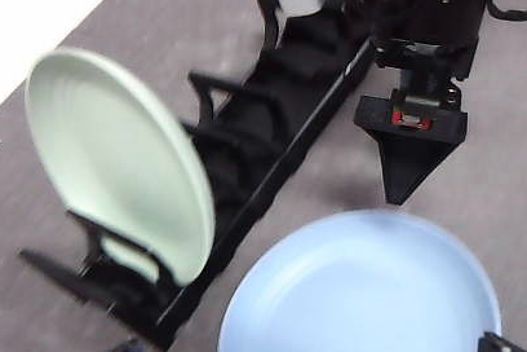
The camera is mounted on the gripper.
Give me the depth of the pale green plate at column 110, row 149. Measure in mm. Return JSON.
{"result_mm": 479}
